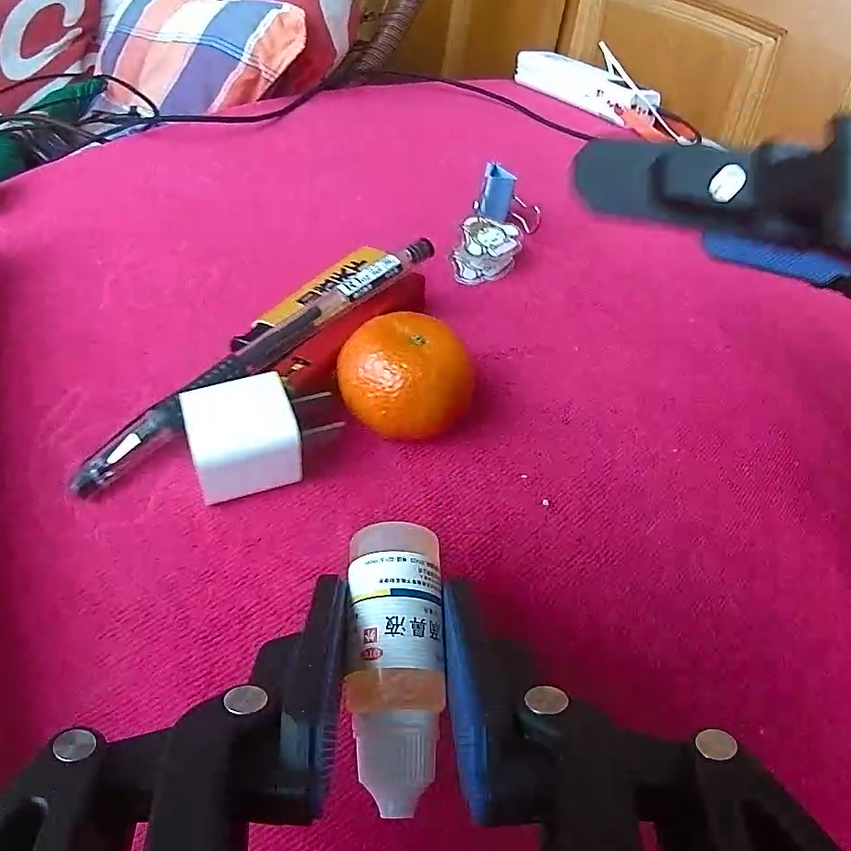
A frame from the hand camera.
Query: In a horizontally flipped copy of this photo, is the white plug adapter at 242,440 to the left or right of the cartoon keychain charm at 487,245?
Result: right
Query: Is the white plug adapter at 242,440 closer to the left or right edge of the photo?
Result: left
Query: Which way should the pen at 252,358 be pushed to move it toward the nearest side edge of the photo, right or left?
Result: left
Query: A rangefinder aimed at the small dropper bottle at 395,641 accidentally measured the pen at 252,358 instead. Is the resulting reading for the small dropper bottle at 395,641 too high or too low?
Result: too high
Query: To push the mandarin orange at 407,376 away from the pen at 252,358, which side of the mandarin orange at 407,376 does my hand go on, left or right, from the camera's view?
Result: left
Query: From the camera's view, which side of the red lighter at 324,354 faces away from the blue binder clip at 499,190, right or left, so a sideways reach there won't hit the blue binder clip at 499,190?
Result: left
